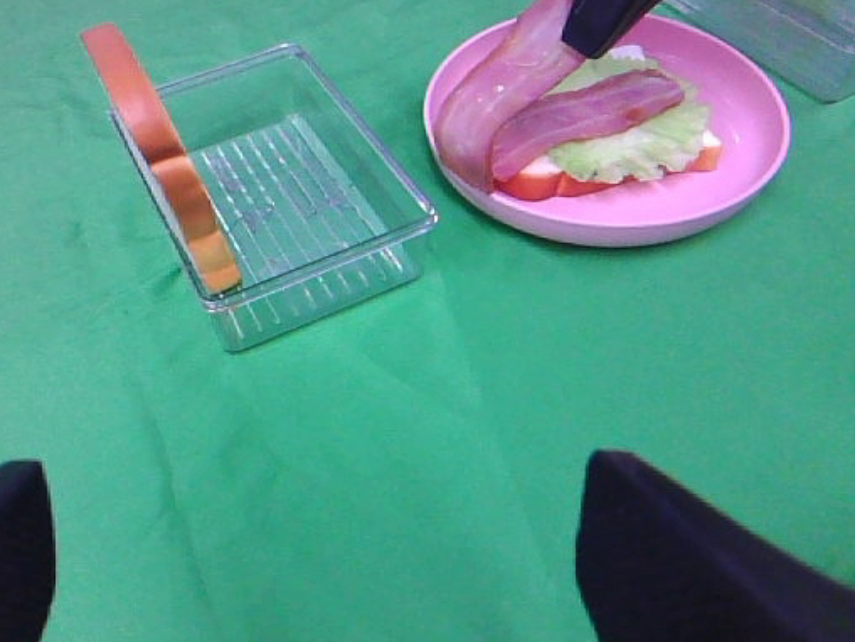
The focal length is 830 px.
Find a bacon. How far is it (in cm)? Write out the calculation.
Position in the image: (613, 105)
Opposite edges: (489, 152), (670, 77)
Apparent size = √((670 − 489)² + (152 − 77)²) = 196 px
True size ≈ 11.6 cm
Distance = focal length × true size ÷ apparent size = 830 × 11.6 ÷ 196 = 49.1 cm
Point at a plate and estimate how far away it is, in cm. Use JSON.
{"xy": [665, 209], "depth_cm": 48.4}
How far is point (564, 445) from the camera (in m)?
0.395
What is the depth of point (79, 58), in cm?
64.4
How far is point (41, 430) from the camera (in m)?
0.425
